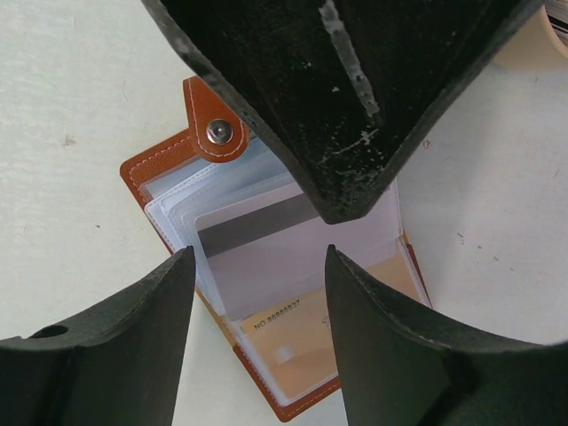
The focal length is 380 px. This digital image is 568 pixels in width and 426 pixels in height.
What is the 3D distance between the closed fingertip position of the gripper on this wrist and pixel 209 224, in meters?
0.023

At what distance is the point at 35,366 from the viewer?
43 mm

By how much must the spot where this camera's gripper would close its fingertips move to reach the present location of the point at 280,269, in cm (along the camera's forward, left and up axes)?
(2.3, -0.8, -0.8)

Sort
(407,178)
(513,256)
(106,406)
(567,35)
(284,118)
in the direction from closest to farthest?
(106,406), (284,118), (567,35), (407,178), (513,256)

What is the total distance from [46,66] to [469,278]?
0.232 meters

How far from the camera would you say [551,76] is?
202 millimetres

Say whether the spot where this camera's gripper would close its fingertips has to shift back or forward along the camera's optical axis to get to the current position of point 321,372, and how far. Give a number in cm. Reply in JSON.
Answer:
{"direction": "forward", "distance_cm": 4.8}

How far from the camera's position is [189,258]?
0.443 ft

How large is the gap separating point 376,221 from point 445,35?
0.396 ft

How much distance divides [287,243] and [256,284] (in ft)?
0.076

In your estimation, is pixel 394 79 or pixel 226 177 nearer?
pixel 394 79

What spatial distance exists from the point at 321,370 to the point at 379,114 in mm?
154

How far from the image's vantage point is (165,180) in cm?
15.4

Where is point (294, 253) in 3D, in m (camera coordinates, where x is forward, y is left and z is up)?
(0.172, -0.004, -0.018)

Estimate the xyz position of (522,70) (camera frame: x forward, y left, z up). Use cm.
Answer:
(17.8, -10.8, 6.5)

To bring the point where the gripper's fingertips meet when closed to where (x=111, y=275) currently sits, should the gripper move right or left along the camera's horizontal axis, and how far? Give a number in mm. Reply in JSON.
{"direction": "left", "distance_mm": 67}

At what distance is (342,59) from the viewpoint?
7.3 centimetres

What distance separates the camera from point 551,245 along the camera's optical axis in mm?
234

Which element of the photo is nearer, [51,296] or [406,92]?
[406,92]

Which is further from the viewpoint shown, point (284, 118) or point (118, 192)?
point (118, 192)

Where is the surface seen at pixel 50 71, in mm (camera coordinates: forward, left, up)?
(138, 88, 53)

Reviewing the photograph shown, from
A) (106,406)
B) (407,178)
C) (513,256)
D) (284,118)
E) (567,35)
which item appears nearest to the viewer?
(106,406)

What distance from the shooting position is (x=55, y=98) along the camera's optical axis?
14.1 centimetres

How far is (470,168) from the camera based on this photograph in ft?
0.664

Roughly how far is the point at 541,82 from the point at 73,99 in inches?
8.74

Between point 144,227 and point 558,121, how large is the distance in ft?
0.720

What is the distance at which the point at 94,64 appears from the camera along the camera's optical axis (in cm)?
14.2
